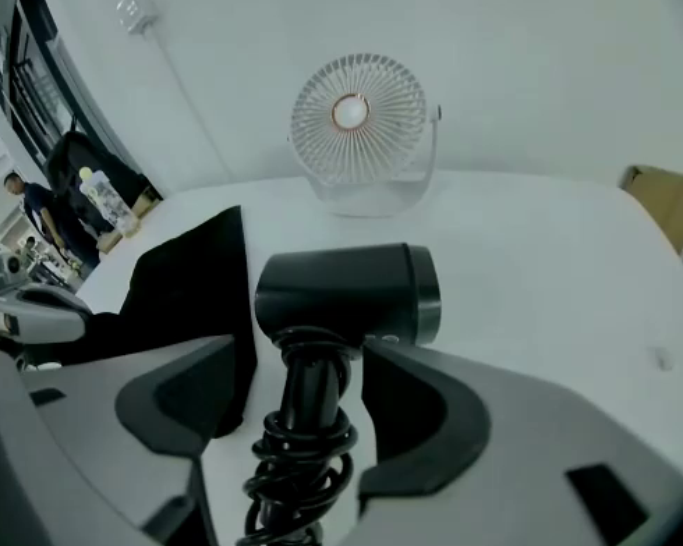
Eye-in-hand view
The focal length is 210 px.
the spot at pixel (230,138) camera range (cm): 41
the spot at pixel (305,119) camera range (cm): 19
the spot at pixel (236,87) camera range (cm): 30
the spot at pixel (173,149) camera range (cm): 44
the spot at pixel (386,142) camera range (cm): 17
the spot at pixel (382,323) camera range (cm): 12
